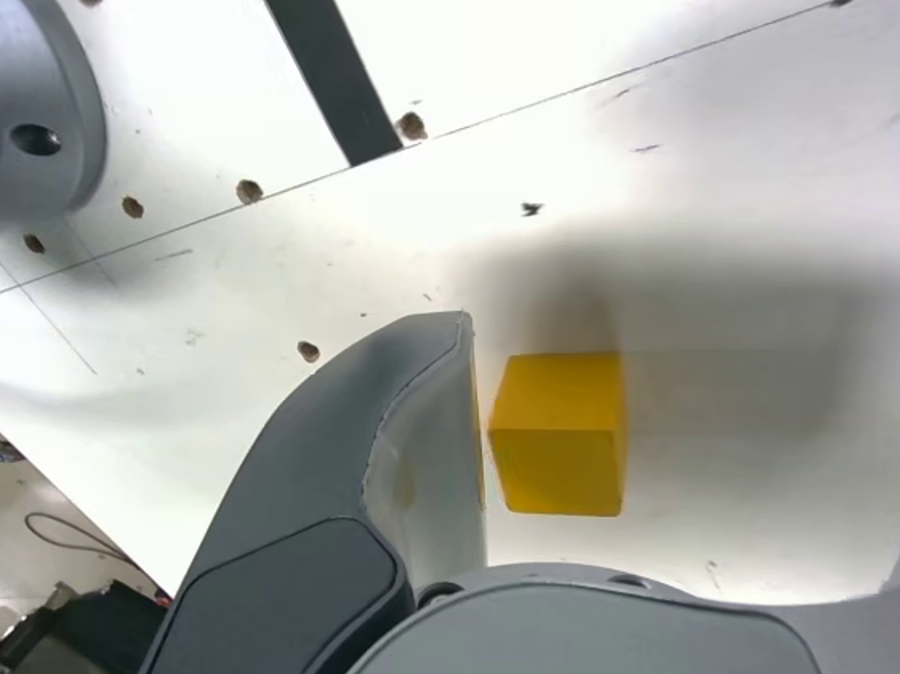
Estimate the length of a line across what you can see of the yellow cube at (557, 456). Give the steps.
Actual size: about 5.5 cm
Endpoints: (557, 354), (557, 514)
Apparent size = 514 - 354 = 160 px
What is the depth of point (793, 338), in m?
0.197
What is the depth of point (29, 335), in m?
0.289
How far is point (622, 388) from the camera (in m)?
0.214
